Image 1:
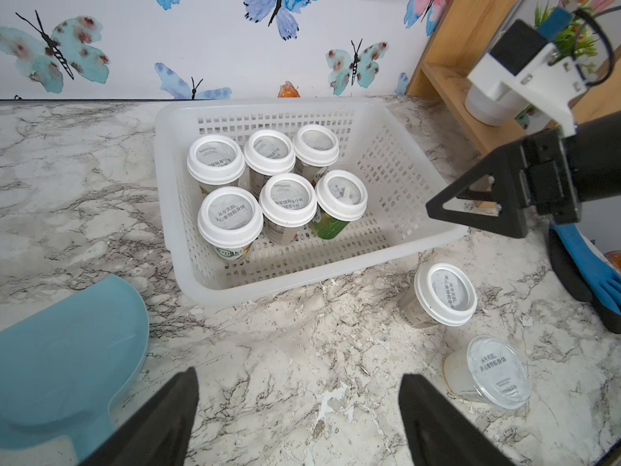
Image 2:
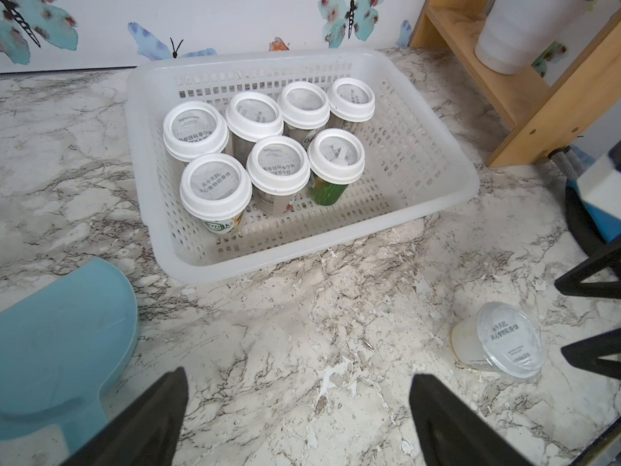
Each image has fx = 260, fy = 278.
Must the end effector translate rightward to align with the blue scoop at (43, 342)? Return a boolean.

false

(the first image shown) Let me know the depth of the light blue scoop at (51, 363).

25.8 cm

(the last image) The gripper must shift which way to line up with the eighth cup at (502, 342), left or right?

right

